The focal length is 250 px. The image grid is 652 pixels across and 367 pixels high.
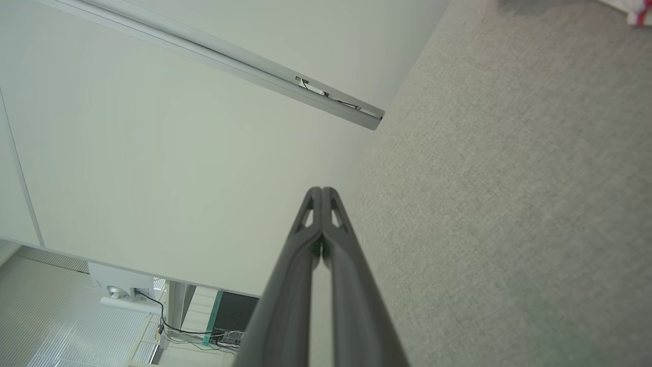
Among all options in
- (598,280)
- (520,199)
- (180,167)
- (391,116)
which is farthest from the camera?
(180,167)

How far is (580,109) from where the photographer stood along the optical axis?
0.430ft

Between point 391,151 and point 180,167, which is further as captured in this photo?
point 180,167

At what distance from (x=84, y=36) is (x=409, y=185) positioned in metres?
0.810

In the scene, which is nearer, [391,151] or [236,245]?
[391,151]

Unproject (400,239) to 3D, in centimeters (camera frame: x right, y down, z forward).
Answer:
(7.3, 5.7, 23.9)

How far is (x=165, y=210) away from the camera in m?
0.890

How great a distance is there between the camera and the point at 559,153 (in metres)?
0.135

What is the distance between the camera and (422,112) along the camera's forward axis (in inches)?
11.12

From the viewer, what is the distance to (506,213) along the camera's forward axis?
0.500 ft

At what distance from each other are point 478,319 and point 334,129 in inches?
24.68

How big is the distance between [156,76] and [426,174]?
2.316ft

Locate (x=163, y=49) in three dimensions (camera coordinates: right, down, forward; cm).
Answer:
(-39.0, -31.8, 59.3)

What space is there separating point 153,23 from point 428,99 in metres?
0.644

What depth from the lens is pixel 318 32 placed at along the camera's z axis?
0.583m

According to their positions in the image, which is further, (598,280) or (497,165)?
(497,165)

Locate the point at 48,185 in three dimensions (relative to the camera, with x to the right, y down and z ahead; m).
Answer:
(-0.950, 0.017, 0.814)

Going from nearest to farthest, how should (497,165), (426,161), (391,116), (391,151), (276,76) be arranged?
(497,165) → (426,161) → (391,151) → (391,116) → (276,76)

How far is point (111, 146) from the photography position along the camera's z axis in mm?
738

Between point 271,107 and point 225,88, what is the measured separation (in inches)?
4.90

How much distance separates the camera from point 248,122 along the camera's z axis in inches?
27.79

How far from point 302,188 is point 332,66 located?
0.396 metres

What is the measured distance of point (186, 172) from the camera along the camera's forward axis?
79.7cm
